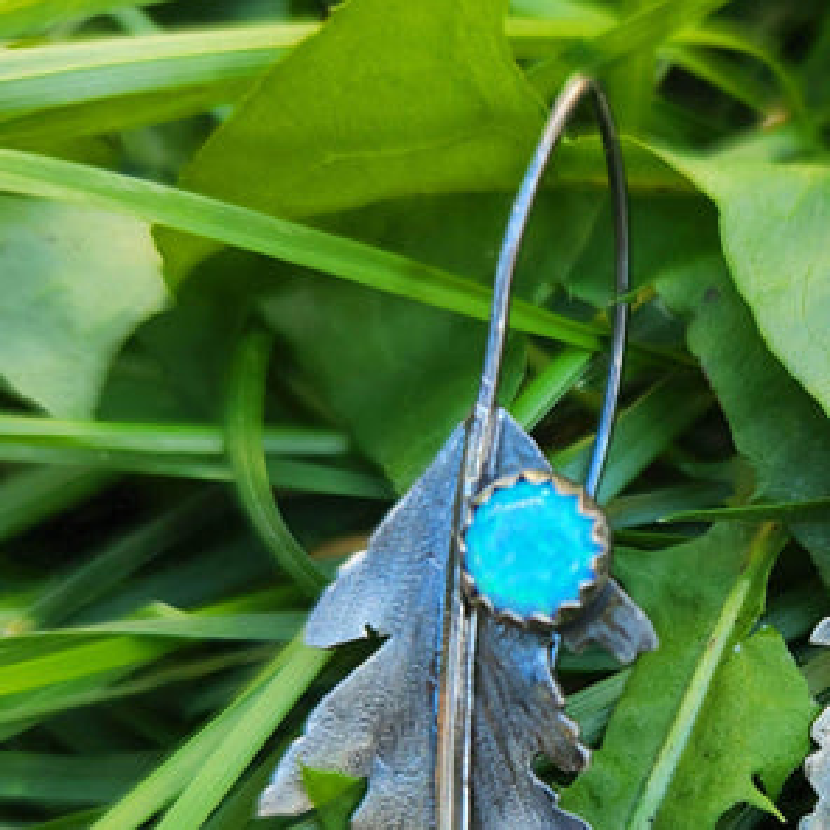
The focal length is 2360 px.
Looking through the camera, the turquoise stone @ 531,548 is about 10 cm away.
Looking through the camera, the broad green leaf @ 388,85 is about 10 cm away.
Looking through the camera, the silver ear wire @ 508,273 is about 10 cm away.
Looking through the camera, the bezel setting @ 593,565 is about 10 cm away.
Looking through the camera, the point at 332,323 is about 11 cm away.
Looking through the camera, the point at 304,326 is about 11 cm away.
